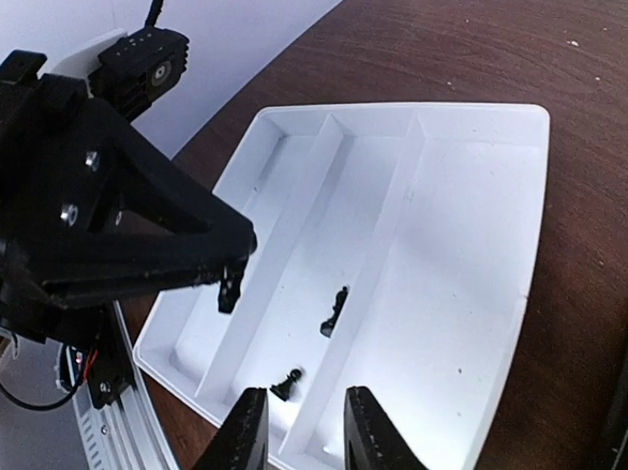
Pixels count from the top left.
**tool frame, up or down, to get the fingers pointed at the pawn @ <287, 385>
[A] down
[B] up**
A

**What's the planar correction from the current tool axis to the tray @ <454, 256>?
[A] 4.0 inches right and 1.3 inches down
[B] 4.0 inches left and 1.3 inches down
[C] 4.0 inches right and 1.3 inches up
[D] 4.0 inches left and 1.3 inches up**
A

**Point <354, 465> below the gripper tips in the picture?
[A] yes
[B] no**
A

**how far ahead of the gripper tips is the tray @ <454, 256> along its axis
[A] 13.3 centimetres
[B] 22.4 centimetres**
A

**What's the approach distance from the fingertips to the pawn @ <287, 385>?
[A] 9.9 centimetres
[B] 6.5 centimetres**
A

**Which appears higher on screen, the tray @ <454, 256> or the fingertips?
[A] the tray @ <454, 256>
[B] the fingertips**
A

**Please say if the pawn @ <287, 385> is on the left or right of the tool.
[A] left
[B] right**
A

